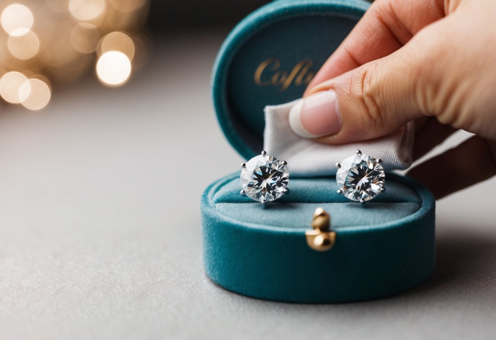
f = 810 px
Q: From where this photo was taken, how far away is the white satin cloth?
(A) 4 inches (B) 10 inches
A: (B) 10 inches
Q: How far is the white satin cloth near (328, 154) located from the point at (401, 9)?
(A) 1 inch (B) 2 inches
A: (B) 2 inches
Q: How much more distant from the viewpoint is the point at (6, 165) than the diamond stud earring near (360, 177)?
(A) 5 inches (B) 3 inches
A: (A) 5 inches
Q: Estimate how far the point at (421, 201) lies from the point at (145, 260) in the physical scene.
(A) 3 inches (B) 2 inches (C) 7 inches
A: (A) 3 inches
